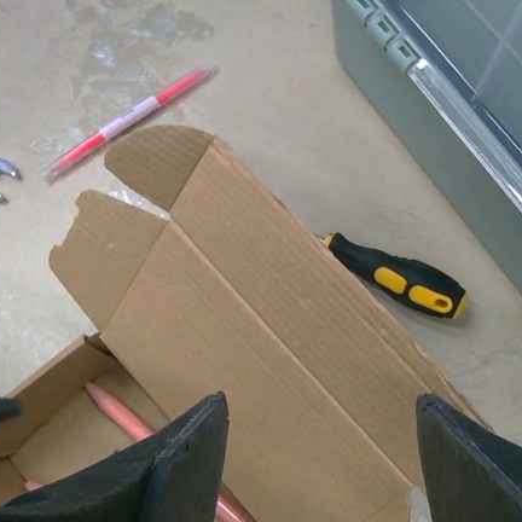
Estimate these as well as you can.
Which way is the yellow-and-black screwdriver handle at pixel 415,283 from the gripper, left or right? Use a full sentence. To grasp the yellow-and-black screwdriver handle at pixel 415,283, the jaws have to slide right.
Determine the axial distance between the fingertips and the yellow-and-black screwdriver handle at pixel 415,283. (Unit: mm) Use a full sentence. In the pointing direction, the distance still to close between the jaws and the yellow-and-black screwdriver handle at pixel 415,283 is 158 millimeters.
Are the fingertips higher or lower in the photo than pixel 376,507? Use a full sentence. The fingertips are higher in the photo.
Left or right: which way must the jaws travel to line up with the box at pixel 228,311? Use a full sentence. The box at pixel 228,311 is positioned to the gripper's left.
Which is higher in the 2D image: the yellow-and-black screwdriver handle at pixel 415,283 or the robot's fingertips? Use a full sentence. The yellow-and-black screwdriver handle at pixel 415,283 is higher in the 2D image.
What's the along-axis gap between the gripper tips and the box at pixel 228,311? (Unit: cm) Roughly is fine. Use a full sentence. For the fingertips to be even with the box at pixel 228,311, the arm must advance 9 centimeters.
